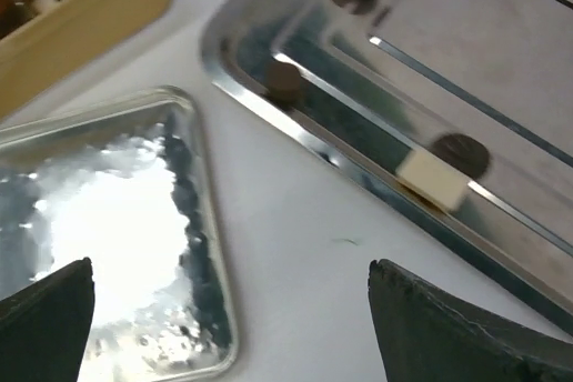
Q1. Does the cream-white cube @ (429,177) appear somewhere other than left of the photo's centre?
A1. Yes

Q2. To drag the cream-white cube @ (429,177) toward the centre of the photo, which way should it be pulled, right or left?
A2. Left

